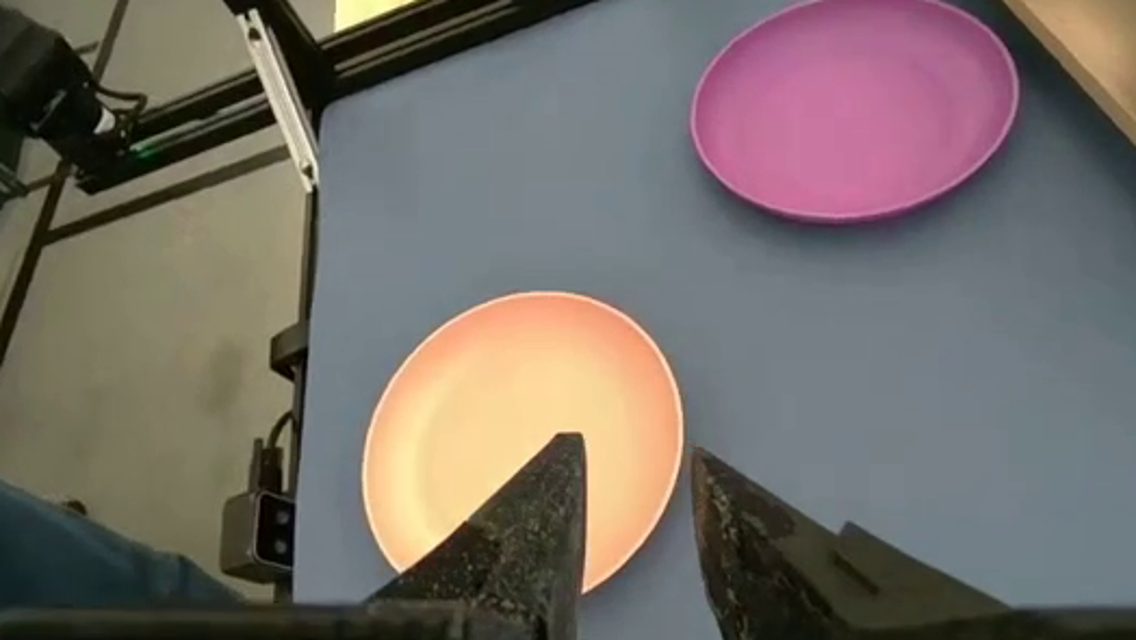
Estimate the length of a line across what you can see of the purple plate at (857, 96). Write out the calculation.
Real size ≈ 19.3 cm
Edge pixels: (692, 108), (1015, 108)
Apparent size = 1015 − 692 = 323 px
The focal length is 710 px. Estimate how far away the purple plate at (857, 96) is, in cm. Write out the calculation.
Depth = focal length × real size ÷ apparent size = 710 × 19.3 ÷ 323 = 42.4 cm
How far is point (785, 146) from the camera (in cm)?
46.3
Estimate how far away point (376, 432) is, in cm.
43.5
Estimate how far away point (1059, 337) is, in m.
0.362
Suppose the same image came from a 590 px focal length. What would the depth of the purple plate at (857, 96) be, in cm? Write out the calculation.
Depth = focal length × real size ÷ apparent size = 590 × 19.3 ÷ 323 = 35.3 cm
